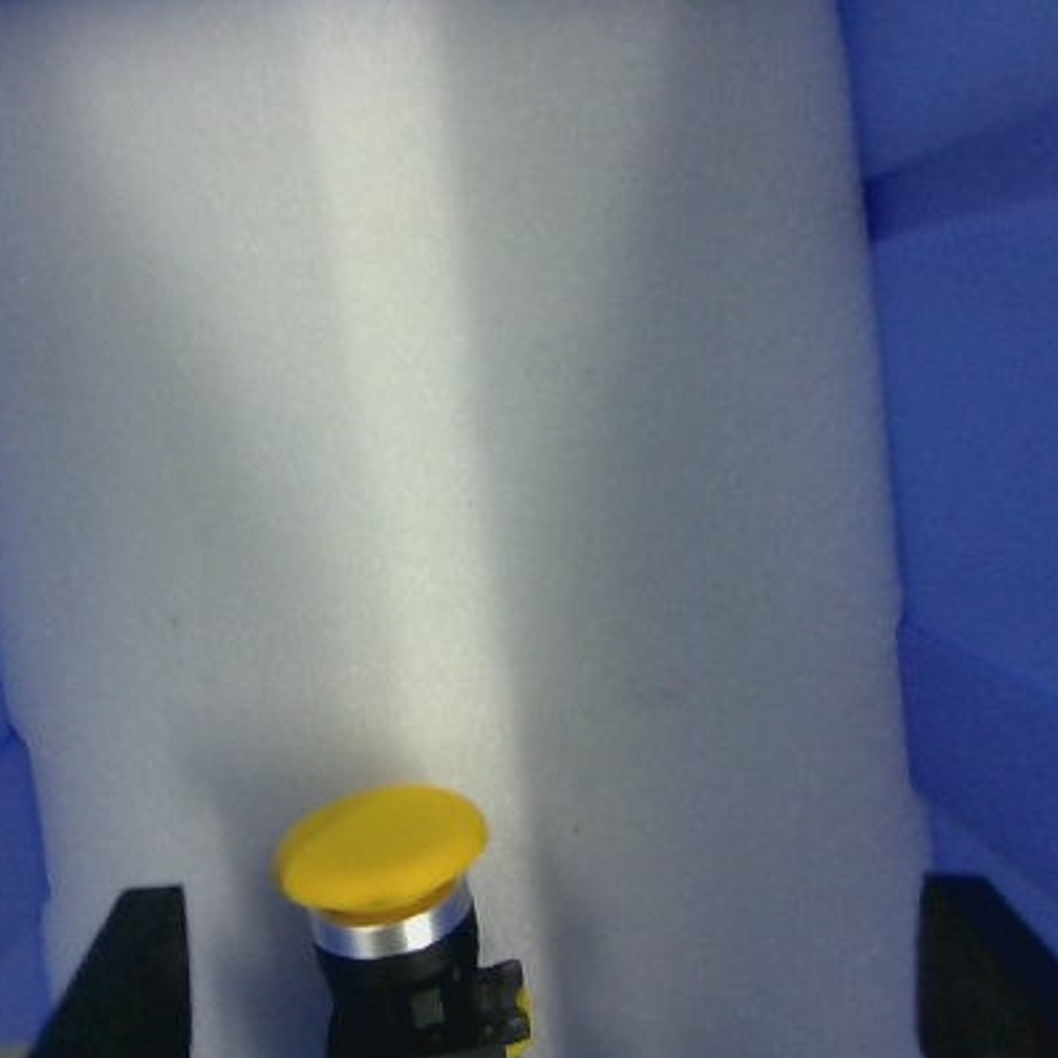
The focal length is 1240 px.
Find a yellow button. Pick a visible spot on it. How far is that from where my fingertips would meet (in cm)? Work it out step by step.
Where the fingertips would meet: pixel (546, 915), depth ~ 16.0 cm
Yellow button: pixel (379, 856), depth ~ 21.6 cm
Forward = object depth - fingertip depth = 21.6 - 16.0 = 5.6 cm
Right of the fingertips ~ -2.5 cm
Down from the fingertips ~ 1.0 cm
Total distance = sqrt(forward**2 + right**2 + down**2) = sqrt(5.6**2 + (-2.5)**2 + 1.0**2) = 6.2 cm
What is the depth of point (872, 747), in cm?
24.0
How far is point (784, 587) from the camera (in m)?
0.237
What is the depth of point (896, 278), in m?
0.222
